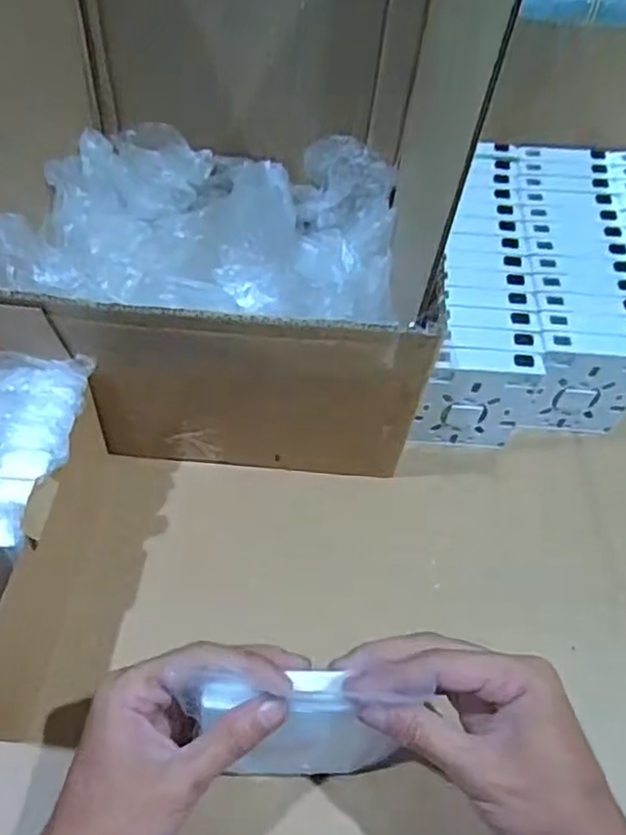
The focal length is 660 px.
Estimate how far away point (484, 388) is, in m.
0.484
